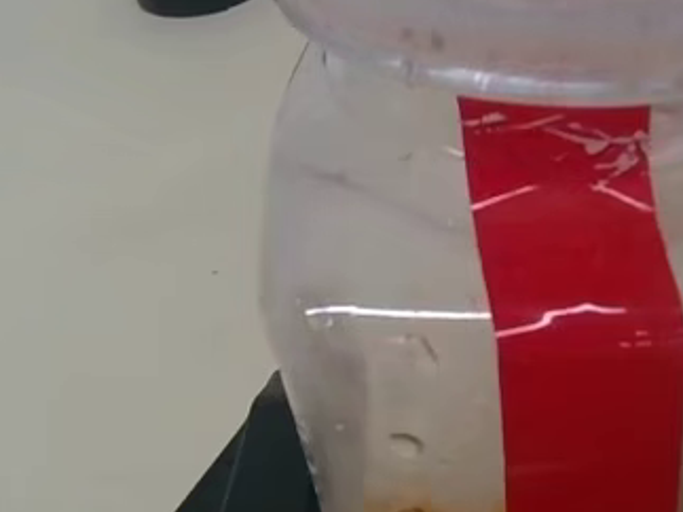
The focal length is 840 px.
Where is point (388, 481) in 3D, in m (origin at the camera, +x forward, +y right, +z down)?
(0.062, 0.004, 0.017)

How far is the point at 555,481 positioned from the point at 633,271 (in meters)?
0.016

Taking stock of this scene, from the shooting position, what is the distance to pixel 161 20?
1.291 ft

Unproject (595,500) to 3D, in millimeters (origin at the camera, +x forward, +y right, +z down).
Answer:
(58, 18, 17)

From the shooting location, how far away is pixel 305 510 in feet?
0.212

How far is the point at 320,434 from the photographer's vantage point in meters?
0.067

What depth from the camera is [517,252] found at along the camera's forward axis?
6.1cm

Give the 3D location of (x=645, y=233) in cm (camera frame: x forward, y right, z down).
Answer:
(6.0, 2.3, -0.2)

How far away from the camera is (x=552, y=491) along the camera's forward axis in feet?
0.189

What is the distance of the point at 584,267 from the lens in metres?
0.059

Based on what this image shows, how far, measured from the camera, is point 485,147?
0.066 metres

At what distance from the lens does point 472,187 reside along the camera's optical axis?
0.065 meters

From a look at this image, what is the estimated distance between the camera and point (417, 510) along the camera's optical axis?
61 mm

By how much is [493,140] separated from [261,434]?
0.103ft
